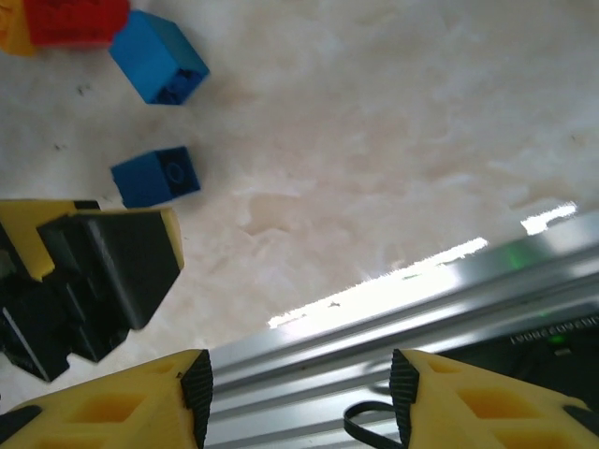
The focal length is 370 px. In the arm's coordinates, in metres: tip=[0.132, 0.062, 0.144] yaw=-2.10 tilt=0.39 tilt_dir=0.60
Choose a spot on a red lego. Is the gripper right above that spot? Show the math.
Red lego: at (59, 22)
Where the gripper would land: (381, 226)
Gap right in the image ≈ -0.199 m
Gap up in the image ≈ 0.119 m
Image right, in the arm's axes = (cos(yaw), sin(yaw)) = (cos(-2.10), sin(-2.10)) = (-0.505, -0.863)
Image up, in the arm's axes = (-sin(yaw), cos(yaw)) = (0.863, -0.505)
Move = gap right × image right + gap up × image up = -0.199 × (-0.505, -0.863) + 0.119 × (0.863, -0.505) = (0.203, 0.112) m
Target = tip + move = (0.132, 0.062) + (0.203, 0.112) = (0.335, 0.174) m
Distance to move = √(0.203² + 0.112²) = 0.232 m
Lined up (within 0.02 m)? 0.232 ≥ 0.02, so no
